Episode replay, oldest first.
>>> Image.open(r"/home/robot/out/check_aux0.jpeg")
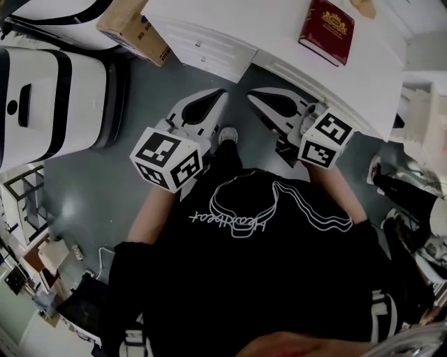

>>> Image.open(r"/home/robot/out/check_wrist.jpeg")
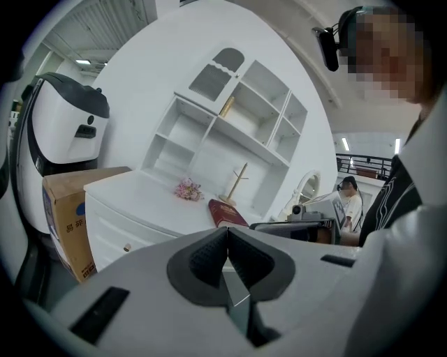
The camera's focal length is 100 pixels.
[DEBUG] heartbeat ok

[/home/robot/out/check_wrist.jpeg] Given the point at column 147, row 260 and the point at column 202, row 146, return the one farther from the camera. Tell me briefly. That would be the point at column 202, row 146.
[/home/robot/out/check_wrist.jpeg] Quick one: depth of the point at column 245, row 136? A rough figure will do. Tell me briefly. It's about 68 centimeters away.
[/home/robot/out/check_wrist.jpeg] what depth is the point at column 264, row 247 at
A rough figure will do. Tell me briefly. Around 6 centimeters.
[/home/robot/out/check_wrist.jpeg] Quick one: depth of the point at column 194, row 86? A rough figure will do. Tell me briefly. 50 centimeters from the camera.
